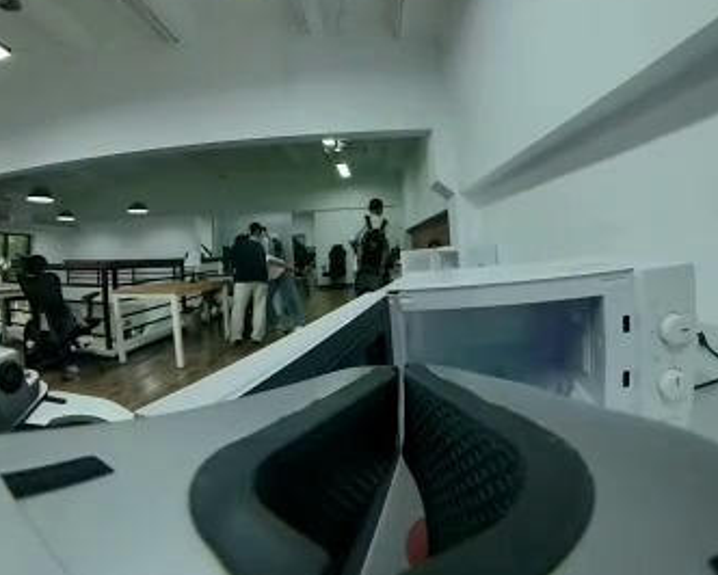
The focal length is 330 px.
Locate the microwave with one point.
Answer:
(550, 327)

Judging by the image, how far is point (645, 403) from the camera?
1.142ft

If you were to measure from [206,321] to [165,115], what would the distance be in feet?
9.454

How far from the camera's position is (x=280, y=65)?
8.743ft

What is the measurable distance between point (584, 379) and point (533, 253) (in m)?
1.506

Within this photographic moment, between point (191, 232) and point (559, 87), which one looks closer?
point (559, 87)

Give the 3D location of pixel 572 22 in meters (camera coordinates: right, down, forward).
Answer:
(0.747, -0.901, 0.752)

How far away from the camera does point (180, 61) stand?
2.707m

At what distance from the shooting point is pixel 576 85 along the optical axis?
0.843 meters

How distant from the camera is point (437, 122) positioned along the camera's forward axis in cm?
264.3

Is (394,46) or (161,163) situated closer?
(394,46)

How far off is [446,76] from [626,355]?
297.0 cm

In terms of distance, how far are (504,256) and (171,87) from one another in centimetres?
352.7

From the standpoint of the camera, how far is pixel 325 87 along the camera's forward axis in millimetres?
2671

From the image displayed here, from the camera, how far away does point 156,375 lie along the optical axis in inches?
110.49

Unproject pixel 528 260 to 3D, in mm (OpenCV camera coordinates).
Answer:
(1022, -129, 1830)

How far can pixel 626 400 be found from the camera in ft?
1.222
